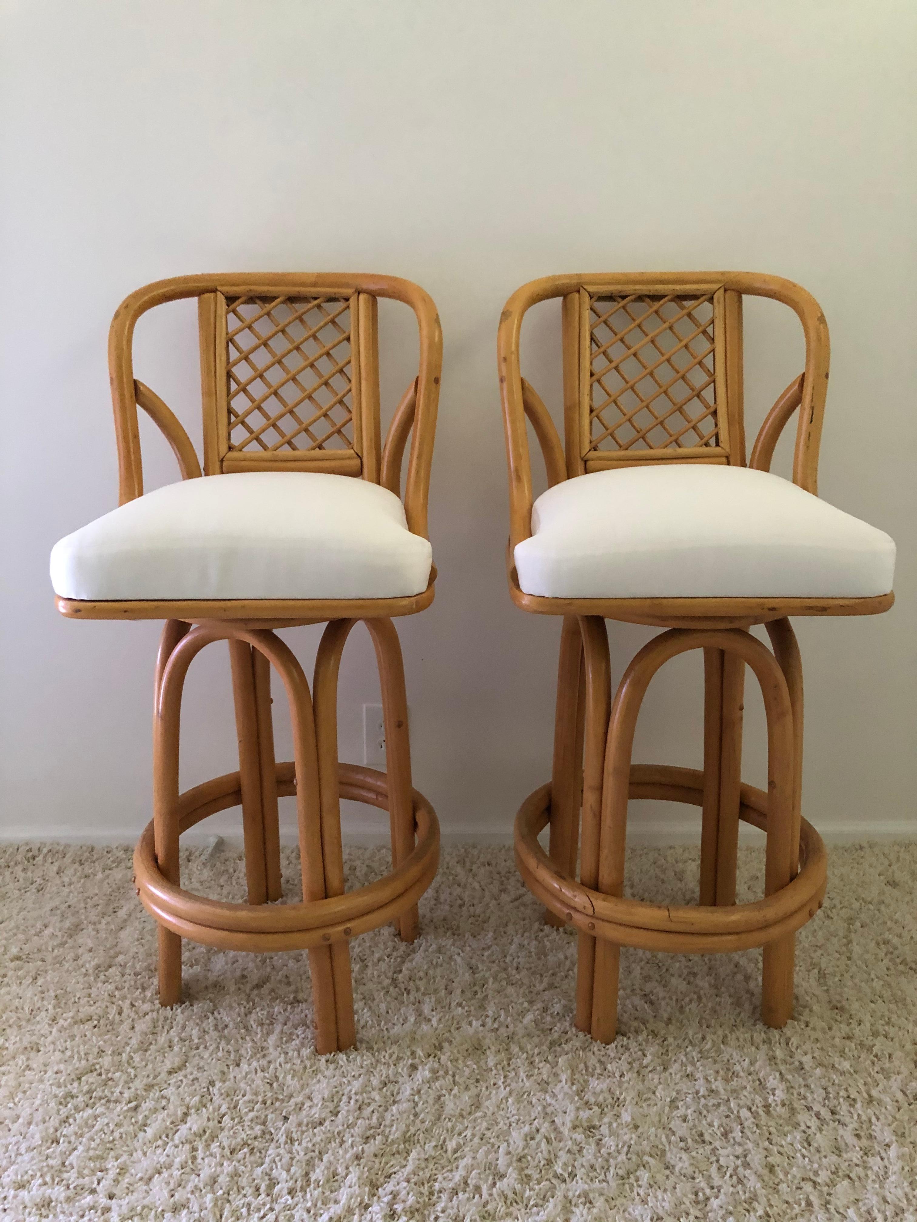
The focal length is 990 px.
closest to cam between the lattice back panel at (653,370) and the off-white cushion at (250,542)? I'd say the off-white cushion.
Is the curved bamboo backrest at (654,376) more remote from the camera than the circular bamboo footrest ring at (292,914)? yep
Along the viewing direction, how far away is the surface at (572,892)? I'd say 1.29m.
Am I right that the surface at (16,907) is closer to the camera than the bamboo stool leg at (334,814), or not? nope
Can you tell me whether the surface at (281,285) or the surface at (606,795) is closer to the camera? The surface at (606,795) is closest.
What's the as-the-crow-flies distance from the circular bamboo footrest ring at (292,914) to the bamboo stool leg at (334,814)? 0.13m
